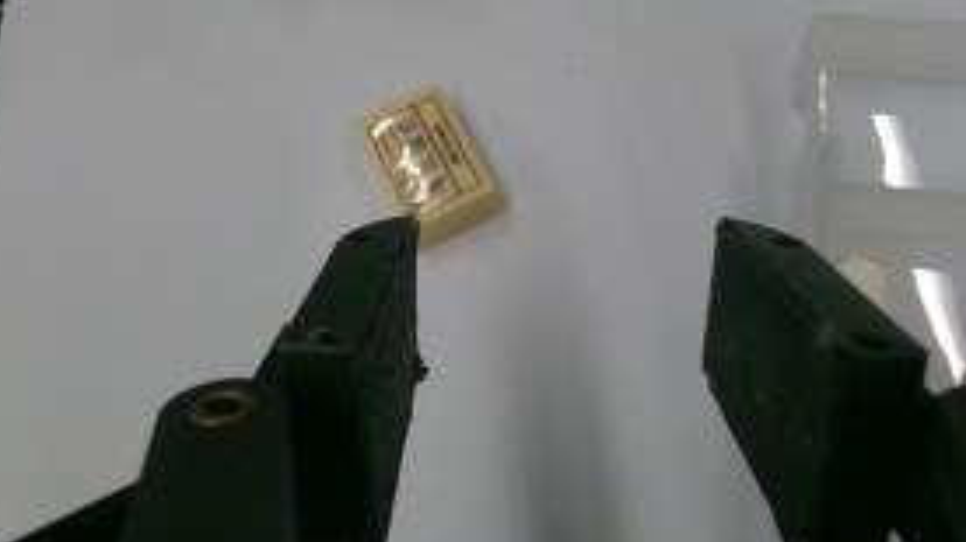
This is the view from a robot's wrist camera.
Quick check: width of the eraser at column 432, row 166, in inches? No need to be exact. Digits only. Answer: 1
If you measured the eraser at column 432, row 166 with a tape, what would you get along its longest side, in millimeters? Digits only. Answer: 34
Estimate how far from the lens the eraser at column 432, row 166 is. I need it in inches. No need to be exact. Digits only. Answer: 7
